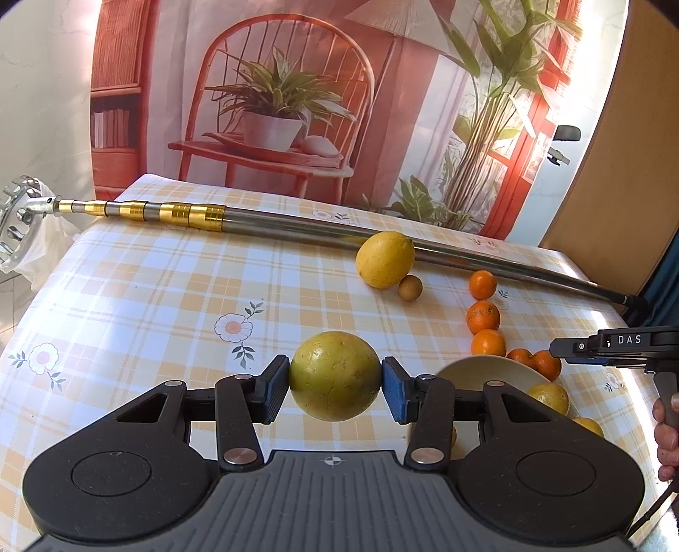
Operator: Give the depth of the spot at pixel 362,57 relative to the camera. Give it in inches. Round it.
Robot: Close to 22 inches.
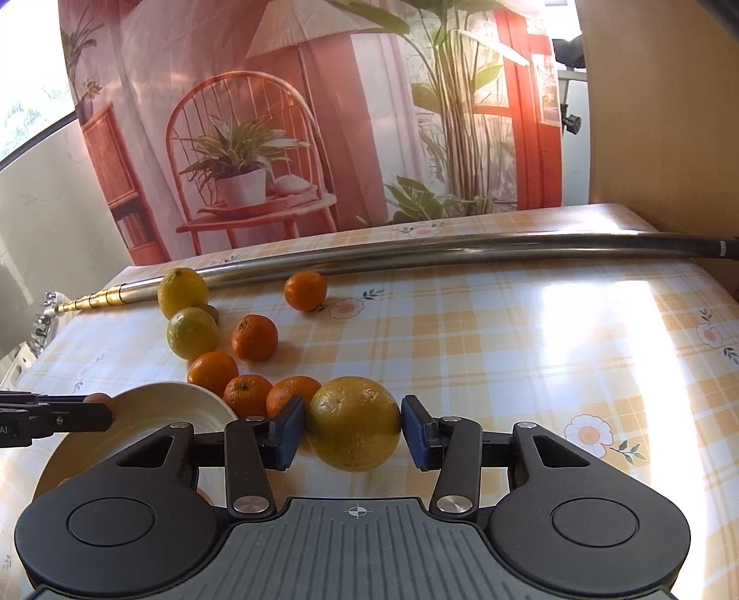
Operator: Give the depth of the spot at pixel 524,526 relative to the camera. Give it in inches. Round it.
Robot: Close to 2 inches.
